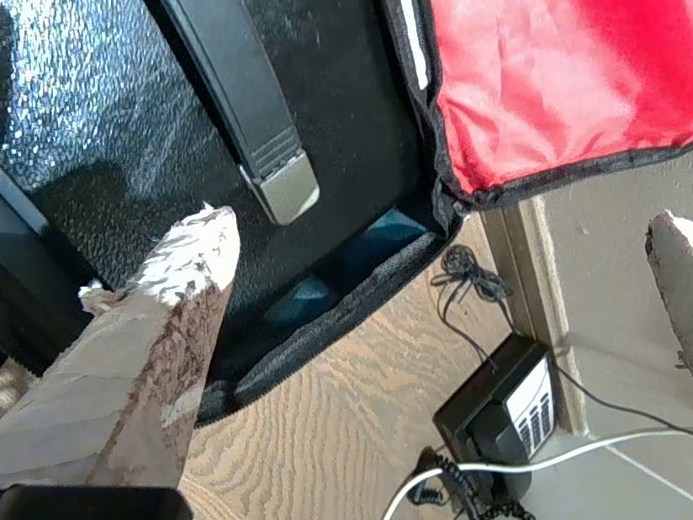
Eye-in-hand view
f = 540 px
(1) How far into the scene is the case at (112, 125), counting from the camera? Answer in m. Reply in plain English.
Solution: The case at (112, 125) appears at a camera distance of 0.202m.
(2) Estimate, in the real 3D scene, the distance from the case at (112, 125) to the spot at pixel (412, 342). Answer in m. Reply in plain English.
Solution: A straight line from the case at (112, 125) to the spot at pixel (412, 342) would be 0.427m long.
(3) depth check: the spot at pixel (334, 39) vs the spot at pixel (567, 156), which is farther
Reply in plain English.
Solution: Between the spot at pixel (567, 156) and the spot at pixel (334, 39), the one that lies farther from the camera is the spot at pixel (567, 156).
